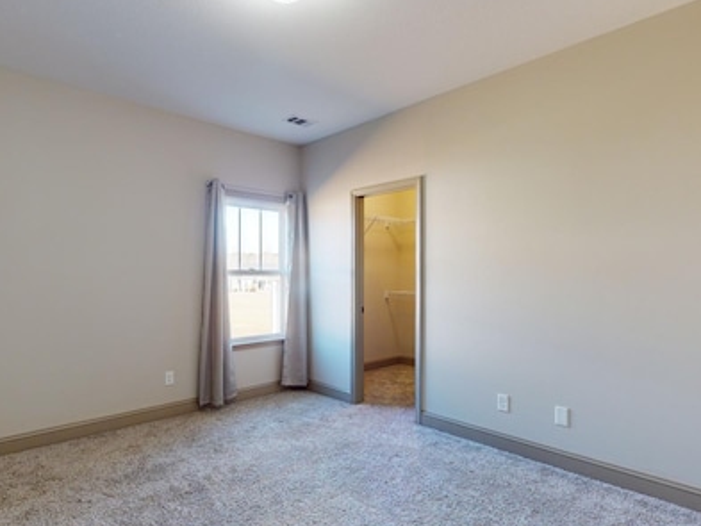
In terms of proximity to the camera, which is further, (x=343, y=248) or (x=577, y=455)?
(x=343, y=248)

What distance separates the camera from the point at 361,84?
11.8ft

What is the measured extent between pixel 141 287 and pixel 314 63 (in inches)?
91.2

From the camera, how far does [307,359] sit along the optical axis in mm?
5001

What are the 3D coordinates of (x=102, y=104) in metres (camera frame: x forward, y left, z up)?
(3.70, 1.99, 1.27)

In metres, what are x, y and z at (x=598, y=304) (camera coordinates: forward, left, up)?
(2.96, -1.54, -0.26)

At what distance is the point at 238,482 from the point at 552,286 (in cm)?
238

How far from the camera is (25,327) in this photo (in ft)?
10.8

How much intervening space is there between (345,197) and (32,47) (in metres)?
2.69

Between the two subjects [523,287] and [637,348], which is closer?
[637,348]

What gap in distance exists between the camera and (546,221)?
3.21 meters

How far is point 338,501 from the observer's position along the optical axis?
8.45ft

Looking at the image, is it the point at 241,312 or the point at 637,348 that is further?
the point at 241,312

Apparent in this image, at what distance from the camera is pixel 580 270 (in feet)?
9.97

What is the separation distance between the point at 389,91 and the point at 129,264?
256 cm

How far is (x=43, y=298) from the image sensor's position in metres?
3.38

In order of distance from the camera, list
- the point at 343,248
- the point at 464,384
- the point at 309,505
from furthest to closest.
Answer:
the point at 343,248 → the point at 464,384 → the point at 309,505

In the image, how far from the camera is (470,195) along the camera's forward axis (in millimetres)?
3649

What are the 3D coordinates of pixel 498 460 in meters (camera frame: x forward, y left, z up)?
(3.19, -1.00, -1.35)

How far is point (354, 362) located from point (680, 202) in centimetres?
292

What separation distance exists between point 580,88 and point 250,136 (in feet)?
9.82

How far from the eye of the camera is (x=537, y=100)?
324 cm

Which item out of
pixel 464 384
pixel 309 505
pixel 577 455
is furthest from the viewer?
pixel 464 384
